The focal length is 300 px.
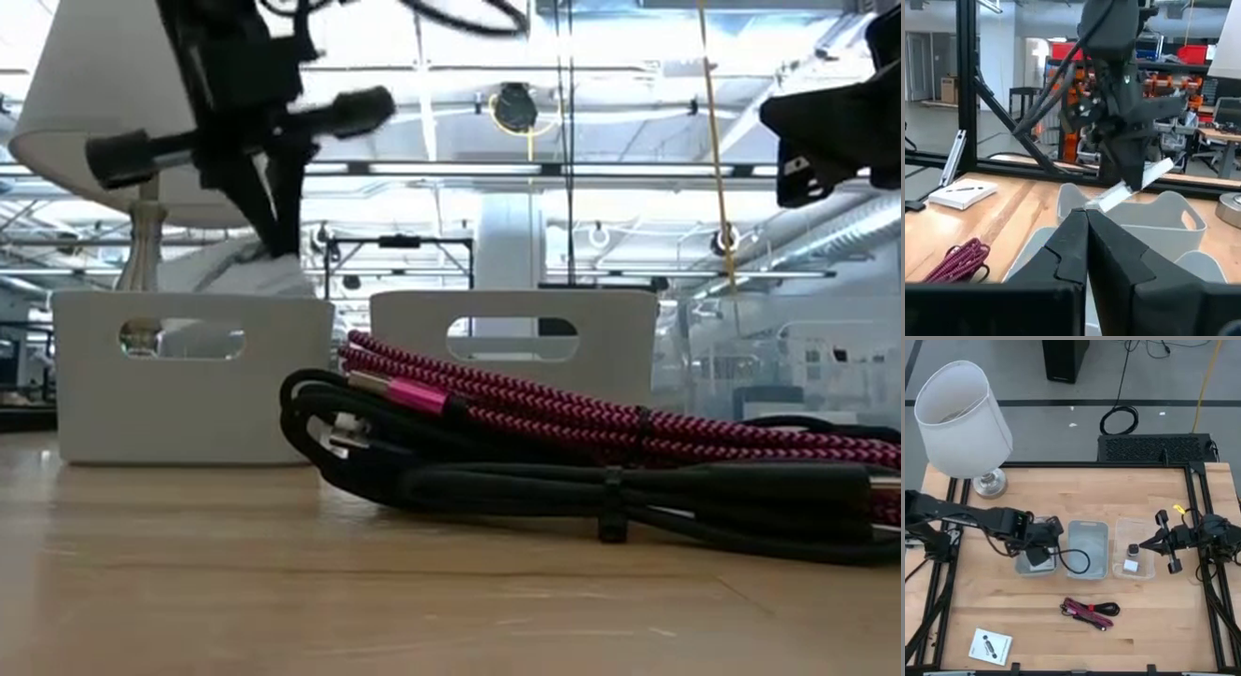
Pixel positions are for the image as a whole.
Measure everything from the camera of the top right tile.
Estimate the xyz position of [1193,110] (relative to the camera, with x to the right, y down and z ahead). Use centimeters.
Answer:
(78.8, -37.6, 203.6)

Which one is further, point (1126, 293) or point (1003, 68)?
point (1003, 68)

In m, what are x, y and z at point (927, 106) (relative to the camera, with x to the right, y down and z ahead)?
(-2.364, -1.005, 4.770)

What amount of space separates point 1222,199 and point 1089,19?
18.70 inches

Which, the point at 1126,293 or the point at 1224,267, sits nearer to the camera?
the point at 1126,293

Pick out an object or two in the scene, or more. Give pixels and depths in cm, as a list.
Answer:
- card (1121, 194): 40.0 cm

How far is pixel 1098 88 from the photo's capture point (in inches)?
14.25

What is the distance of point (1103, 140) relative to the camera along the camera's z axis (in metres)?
0.393

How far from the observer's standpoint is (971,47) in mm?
648

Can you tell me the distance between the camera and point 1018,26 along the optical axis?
14.462 ft

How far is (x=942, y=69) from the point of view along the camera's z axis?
14.582 feet

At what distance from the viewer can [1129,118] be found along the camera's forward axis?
34.9 centimetres

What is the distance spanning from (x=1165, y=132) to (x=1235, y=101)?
1.862 metres

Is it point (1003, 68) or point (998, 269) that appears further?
point (1003, 68)

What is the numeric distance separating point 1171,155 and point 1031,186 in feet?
5.444

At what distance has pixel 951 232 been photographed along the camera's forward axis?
1.554ft

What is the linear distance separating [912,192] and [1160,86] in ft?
6.778

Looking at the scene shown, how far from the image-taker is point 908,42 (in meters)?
4.287
